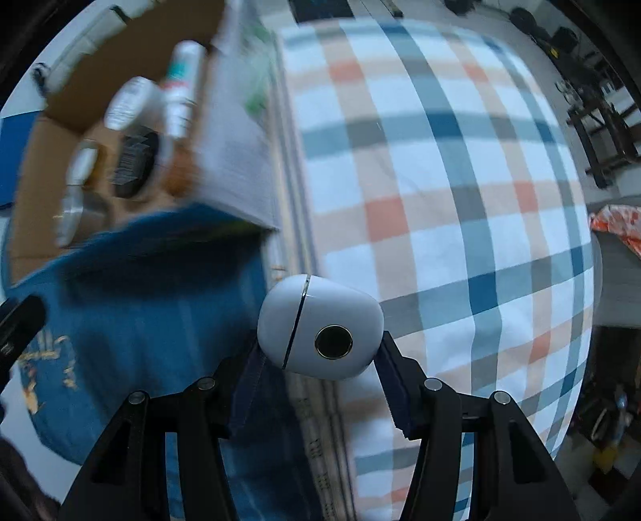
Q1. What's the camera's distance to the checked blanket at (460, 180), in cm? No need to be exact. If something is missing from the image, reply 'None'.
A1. Around 16 cm.

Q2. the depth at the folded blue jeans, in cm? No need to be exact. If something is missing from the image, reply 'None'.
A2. None

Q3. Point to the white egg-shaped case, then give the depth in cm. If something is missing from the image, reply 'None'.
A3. (320, 327), 10 cm

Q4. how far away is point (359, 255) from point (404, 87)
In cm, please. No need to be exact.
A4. Estimated: 15 cm.

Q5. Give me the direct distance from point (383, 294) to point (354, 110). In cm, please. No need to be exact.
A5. Around 14 cm, point to point.

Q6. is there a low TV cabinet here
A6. no

